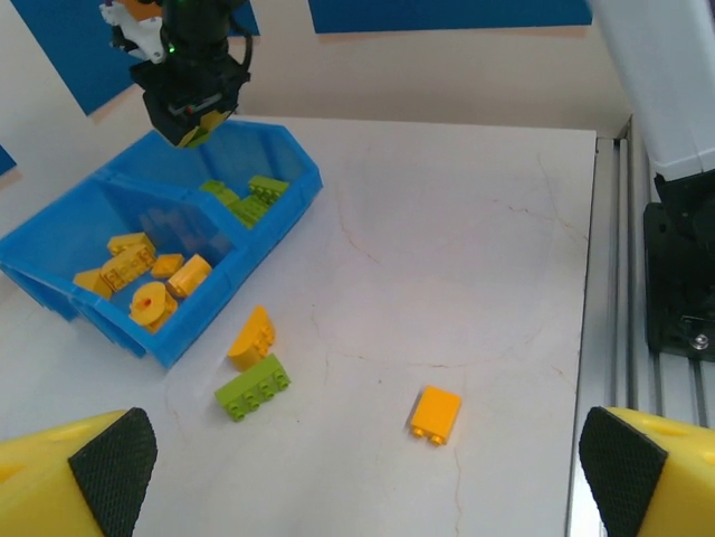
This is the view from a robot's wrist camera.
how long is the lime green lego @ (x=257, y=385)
Around 6.0 centimeters.

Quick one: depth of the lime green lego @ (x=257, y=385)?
Around 39.9 centimeters.

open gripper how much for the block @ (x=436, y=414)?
Around 3.2 centimeters.

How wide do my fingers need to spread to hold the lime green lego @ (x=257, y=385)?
Around 3.5 centimeters.

